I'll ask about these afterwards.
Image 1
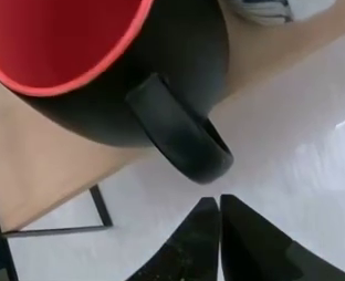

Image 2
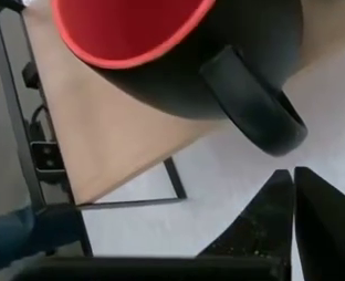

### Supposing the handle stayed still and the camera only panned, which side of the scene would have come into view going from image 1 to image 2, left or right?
left

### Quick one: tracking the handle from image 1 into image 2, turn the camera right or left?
right

